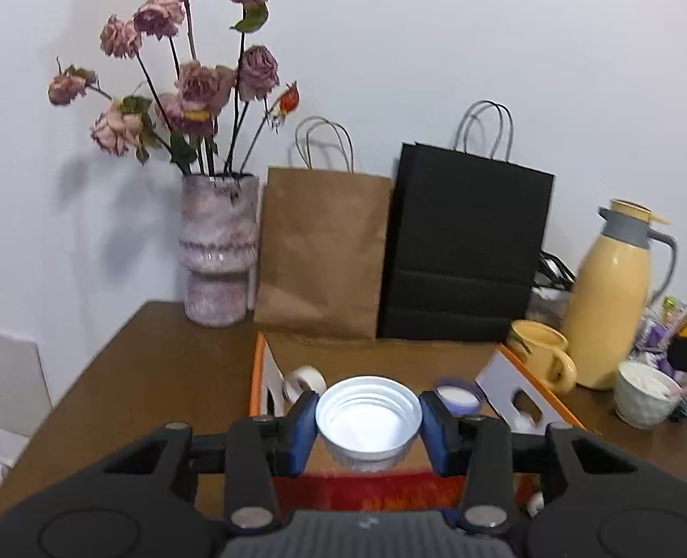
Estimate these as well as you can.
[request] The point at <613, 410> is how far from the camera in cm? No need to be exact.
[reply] 50 cm
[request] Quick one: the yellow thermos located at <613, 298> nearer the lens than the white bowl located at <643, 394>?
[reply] nope
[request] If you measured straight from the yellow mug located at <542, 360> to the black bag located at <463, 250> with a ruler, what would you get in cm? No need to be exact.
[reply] 21 cm
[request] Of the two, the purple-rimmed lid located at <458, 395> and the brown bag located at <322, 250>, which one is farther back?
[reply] the brown bag
